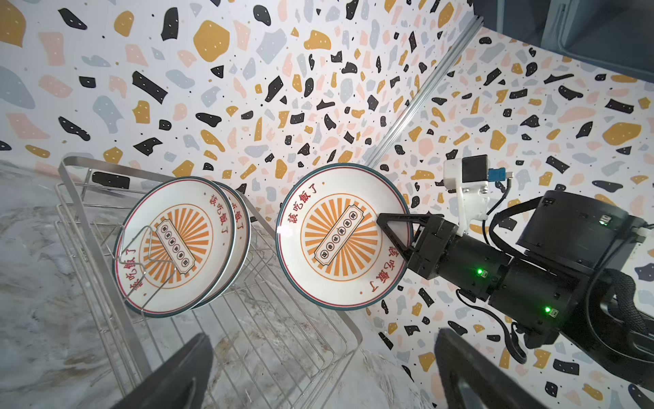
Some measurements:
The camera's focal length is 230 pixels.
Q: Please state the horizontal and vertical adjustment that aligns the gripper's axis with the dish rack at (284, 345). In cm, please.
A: left 6.8 centimetres, down 31.1 centimetres
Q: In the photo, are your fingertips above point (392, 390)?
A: yes
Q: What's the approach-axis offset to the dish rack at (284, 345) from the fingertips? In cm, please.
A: roughly 22.3 centimetres
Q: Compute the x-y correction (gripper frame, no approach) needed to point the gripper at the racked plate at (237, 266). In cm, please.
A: left 11.3 centimetres, down 10.9 centimetres
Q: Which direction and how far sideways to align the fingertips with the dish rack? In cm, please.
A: left 6.8 centimetres
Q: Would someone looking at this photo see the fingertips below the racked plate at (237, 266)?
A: yes
